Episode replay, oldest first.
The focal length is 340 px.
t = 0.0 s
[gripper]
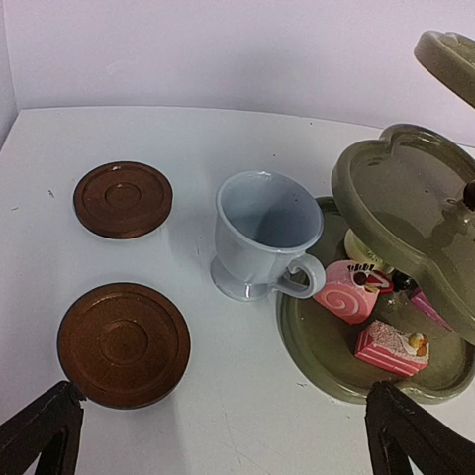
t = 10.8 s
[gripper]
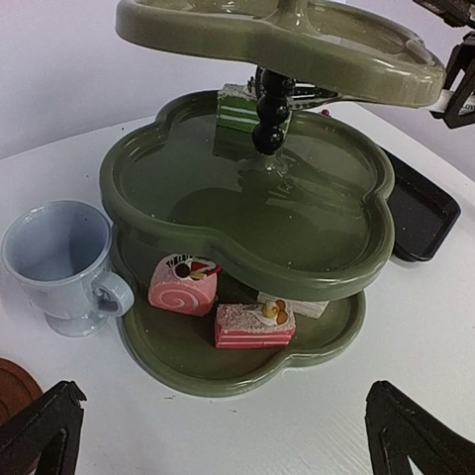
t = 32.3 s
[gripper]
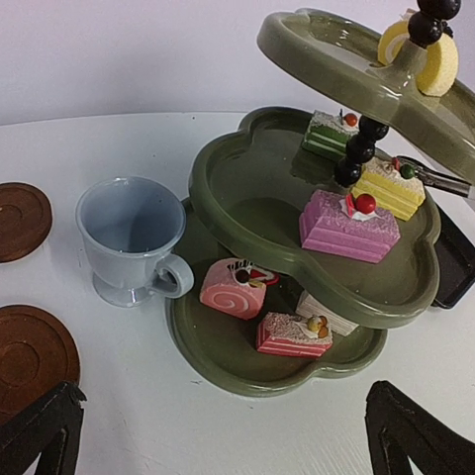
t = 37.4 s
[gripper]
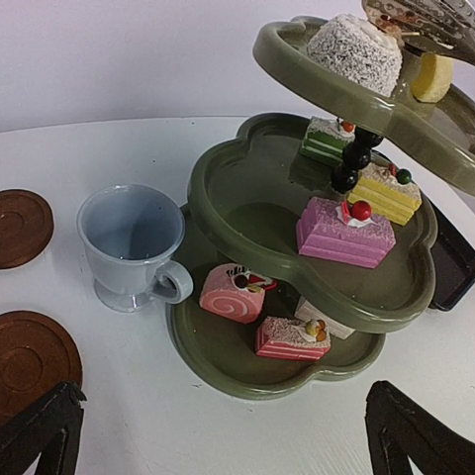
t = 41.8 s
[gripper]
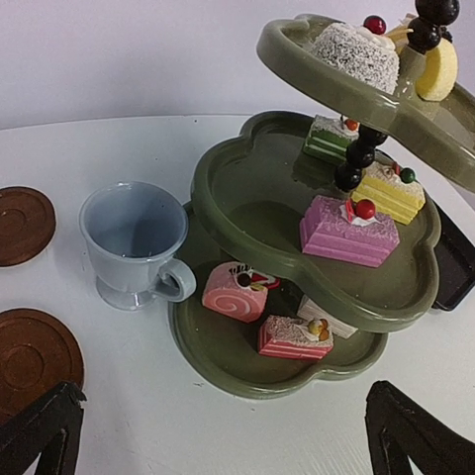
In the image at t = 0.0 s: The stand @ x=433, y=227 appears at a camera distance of 8.9 inches.
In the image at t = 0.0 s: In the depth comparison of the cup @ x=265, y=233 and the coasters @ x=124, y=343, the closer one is the coasters.
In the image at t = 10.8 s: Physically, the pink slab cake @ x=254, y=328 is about 2.7 inches in length.
